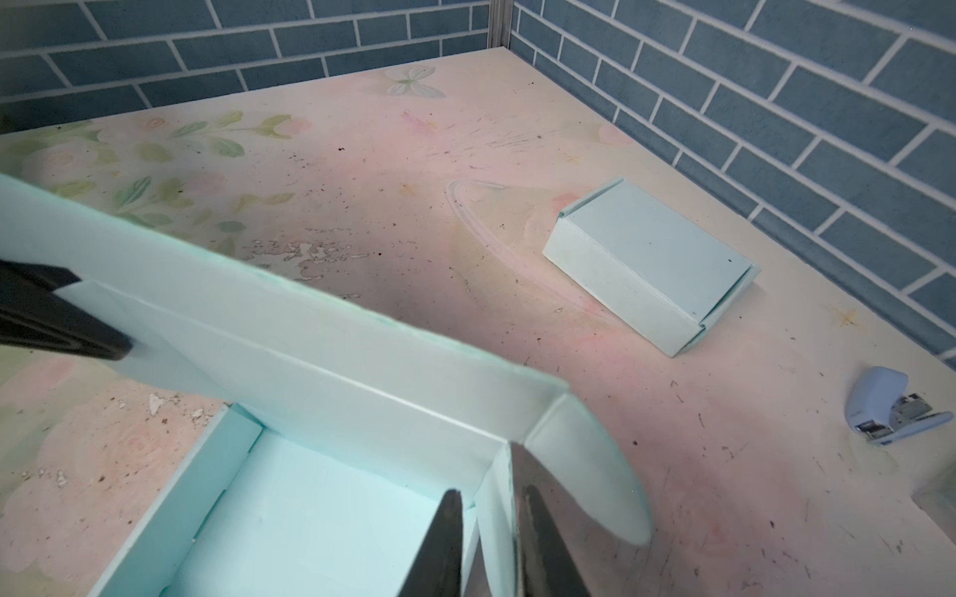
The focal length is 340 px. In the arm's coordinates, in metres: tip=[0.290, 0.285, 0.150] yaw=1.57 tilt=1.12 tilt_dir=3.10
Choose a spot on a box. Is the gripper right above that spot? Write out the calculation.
Box: at (652, 266)
Where the gripper would land: (462, 548)
Error right in the picture ≈ 0.154 m
Error up in the picture ≈ 0.187 m
Picture right, in the arm's axes = (cos(yaw), sin(yaw)) = (cos(1.57), sin(1.57)) = (0.001, 1.000)
Picture up, in the arm's axes = (-sin(yaw), cos(yaw)) = (-1.000, 0.001)
Move = error right × picture right + error up × picture up = 0.154 × (0.001, 1.000) + 0.187 × (-1.000, 0.001) = (-0.187, 0.154) m
New position = tip + move = (0.290, 0.285) + (-0.187, 0.154) = (0.103, 0.439) m
Distance to move = √((-0.187)² + 0.154²) = 0.242 m
Lined up (within 0.02 m)? 0.242 ≥ 0.02, so no
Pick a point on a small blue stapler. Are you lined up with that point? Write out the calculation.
Small blue stapler: at (871, 409)
Where the gripper would land: (462, 548)
Error right in the picture ≈ 0.310 m
Error up in the picture ≈ 0.082 m
Picture right, in the arm's axes = (cos(yaw), sin(yaw)) = (cos(1.57), sin(1.57)) = (0.001, 1.000)
Picture up, in the arm's axes = (-sin(yaw), cos(yaw)) = (-1.000, 0.001)
Move = error right × picture right + error up × picture up = 0.310 × (0.001, 1.000) + 0.082 × (-1.000, 0.001) = (-0.082, 0.310) m
New position = tip + move = (0.290, 0.285) + (-0.082, 0.310) = (0.208, 0.595) m
Distance to move = √((-0.082)² + 0.310²) = 0.321 m
Lined up (within 0.02 m)? 0.321 ≥ 0.02, so no
